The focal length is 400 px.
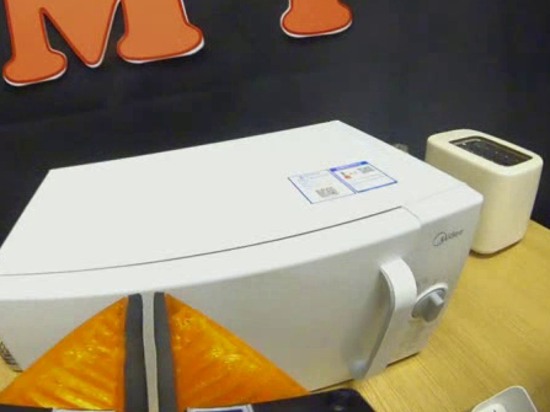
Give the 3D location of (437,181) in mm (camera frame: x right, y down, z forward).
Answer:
(155, -17, 349)

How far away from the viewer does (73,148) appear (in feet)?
2.109

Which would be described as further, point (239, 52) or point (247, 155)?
point (239, 52)

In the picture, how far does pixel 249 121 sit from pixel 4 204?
0.531 metres

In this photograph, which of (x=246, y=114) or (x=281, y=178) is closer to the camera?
(x=281, y=178)

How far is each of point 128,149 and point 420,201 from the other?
1.794 feet

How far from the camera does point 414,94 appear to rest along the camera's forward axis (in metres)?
0.852

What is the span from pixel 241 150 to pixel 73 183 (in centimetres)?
20.5

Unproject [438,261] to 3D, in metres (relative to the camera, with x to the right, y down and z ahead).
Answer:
(0.146, 0.059, 0.321)

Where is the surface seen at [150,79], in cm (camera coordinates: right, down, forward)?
(-21.3, -25.3, 63.0)

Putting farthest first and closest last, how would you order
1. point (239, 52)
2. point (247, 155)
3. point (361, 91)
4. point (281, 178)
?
1. point (361, 91)
2. point (239, 52)
3. point (247, 155)
4. point (281, 178)

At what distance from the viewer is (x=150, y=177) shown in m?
0.407

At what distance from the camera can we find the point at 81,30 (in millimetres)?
541

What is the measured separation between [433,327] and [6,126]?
2.480 feet

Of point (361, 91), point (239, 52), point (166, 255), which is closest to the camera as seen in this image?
point (166, 255)

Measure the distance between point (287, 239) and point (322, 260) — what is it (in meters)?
0.033

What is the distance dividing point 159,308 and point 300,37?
2.268 feet

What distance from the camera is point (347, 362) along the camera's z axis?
369 millimetres

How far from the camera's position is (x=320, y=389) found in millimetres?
391

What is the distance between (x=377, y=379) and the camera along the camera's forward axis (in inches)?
16.23

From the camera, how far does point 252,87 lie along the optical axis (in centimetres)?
70.7

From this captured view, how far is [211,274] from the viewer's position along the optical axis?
0.846 feet

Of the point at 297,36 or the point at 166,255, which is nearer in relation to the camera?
the point at 166,255
